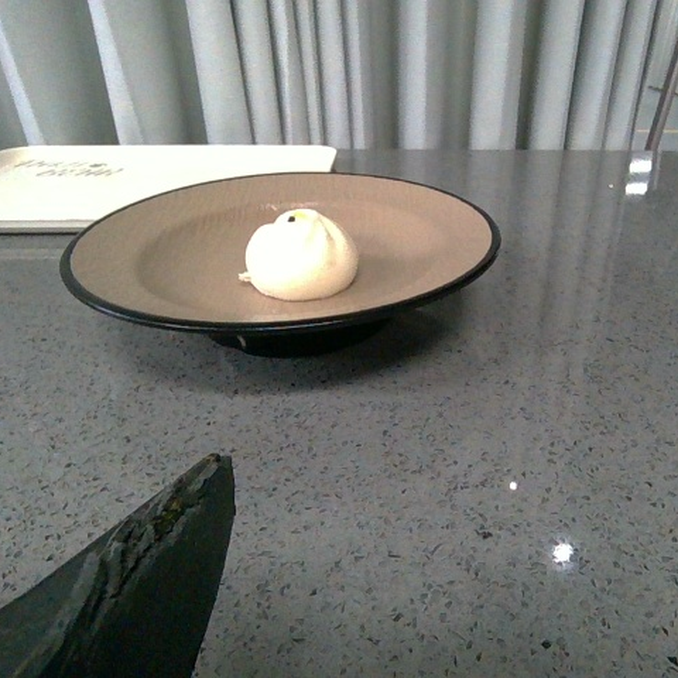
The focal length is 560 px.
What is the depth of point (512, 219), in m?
0.47
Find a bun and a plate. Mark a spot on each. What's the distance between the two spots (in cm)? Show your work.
Bun: pixel (301, 254), depth ≈ 26.9 cm
Plate: pixel (137, 254), depth ≈ 30.0 cm
Difference in the image plane ≈ 9.4 cm
Depth difference = 30.0 - 26.9 = 3.1 cm
Straight-line distance = √(difference in the image plane² + depth difference²) = √(9.4² + 3.1²) = 9.9 cm
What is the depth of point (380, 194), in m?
0.37
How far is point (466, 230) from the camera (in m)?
0.31
